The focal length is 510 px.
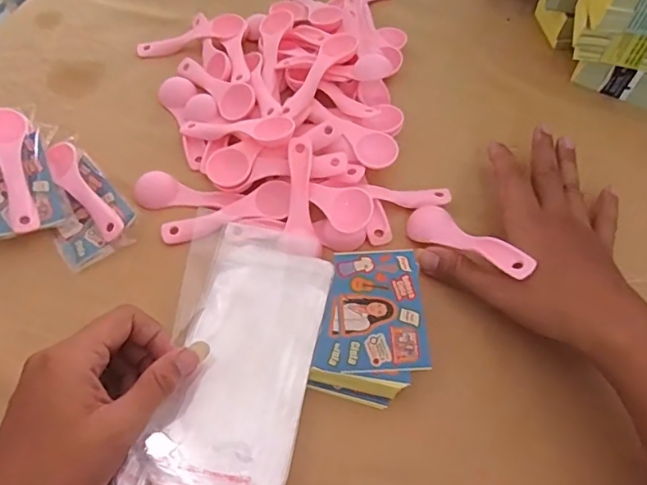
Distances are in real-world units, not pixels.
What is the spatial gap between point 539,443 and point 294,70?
0.38m

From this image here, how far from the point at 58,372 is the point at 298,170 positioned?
0.23 metres

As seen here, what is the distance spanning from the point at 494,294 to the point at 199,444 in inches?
8.52

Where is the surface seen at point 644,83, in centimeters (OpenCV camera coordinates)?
(30.9, -15.4, 49.4)

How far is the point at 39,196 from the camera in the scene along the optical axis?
0.42 m

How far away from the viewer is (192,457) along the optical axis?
315 millimetres

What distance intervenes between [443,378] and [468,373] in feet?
0.06

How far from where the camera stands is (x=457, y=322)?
0.38 meters

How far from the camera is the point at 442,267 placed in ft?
1.27

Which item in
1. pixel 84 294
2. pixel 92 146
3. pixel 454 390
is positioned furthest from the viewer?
pixel 92 146

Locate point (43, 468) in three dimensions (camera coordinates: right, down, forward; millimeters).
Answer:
(-145, 117, 267)

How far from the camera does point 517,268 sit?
1.139 ft

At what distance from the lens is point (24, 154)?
0.42 m

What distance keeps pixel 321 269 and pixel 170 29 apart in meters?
0.35

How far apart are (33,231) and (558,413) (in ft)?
1.34

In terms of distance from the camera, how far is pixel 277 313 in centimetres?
35.9

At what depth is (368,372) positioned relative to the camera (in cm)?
34.1

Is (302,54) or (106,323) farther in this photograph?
(302,54)

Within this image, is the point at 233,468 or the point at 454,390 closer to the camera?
the point at 233,468

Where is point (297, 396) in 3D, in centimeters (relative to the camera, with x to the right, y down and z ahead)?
(-1.7, 9.9, 32.9)

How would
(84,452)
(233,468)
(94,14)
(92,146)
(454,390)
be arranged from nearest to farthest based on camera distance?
(84,452) → (233,468) → (454,390) → (92,146) → (94,14)

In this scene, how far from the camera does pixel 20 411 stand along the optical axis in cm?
28.6

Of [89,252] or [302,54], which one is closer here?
[89,252]
